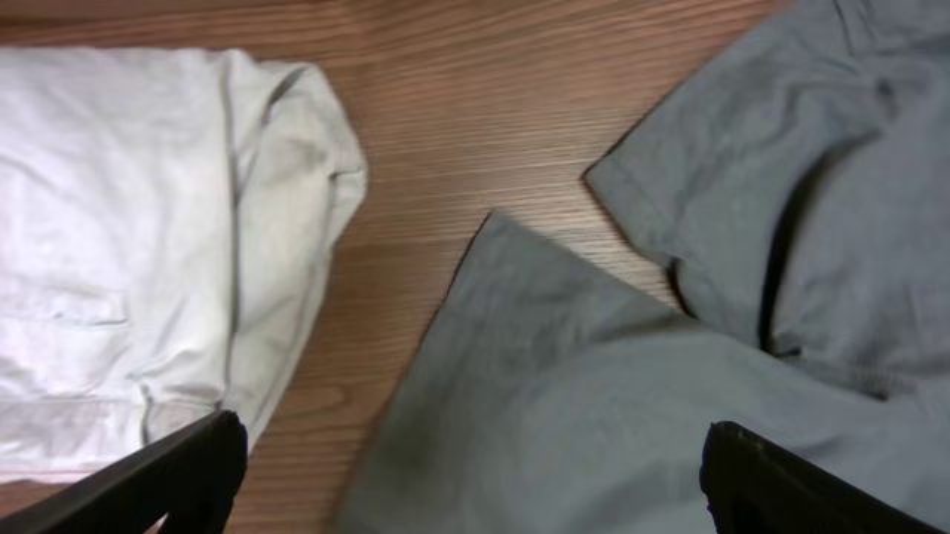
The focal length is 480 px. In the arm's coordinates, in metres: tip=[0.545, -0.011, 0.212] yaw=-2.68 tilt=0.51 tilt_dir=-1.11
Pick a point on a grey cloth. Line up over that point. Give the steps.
Grey cloth: at (774, 186)
Spot straight below the gripper: (474, 339)
Offset right in the image ~ 0.194 m
Offset up in the image ~ 0.101 m
Image right, in the arm's axes = (cos(yaw), sin(yaw)) = (cos(-2.68), sin(-2.68)) = (-0.895, -0.445)
Image up, in the arm's axes = (-sin(yaw), cos(yaw)) = (0.445, -0.895)
Move = offset right * image right + offset up * image up = 0.194 * (-0.895, -0.445) + 0.101 * (0.445, -0.895) = (-0.129, -0.177) m
Goal = tip + move = (0.545, -0.011) + (-0.129, -0.177) = (0.416, -0.188) m
Distance to move = sqrt((-0.129)**2 + (-0.177)**2) = 0.219 m
Lined up before the move (within 0.02 m)? 0.219 >= 0.02, so no
